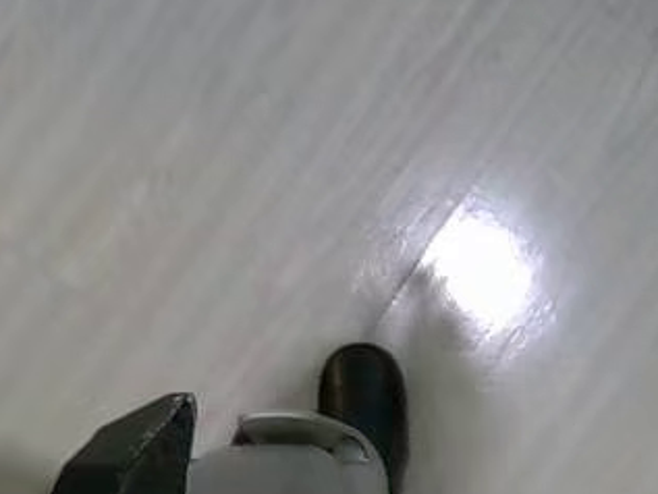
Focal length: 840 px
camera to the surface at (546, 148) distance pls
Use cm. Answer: roughly 65 cm
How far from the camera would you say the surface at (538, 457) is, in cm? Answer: roughly 64 cm
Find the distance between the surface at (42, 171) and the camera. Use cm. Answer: roughly 69 cm
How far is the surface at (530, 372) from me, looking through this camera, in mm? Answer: roughly 643 mm
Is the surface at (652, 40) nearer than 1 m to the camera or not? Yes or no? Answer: yes
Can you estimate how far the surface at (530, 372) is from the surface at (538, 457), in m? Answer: roughly 0.07 m
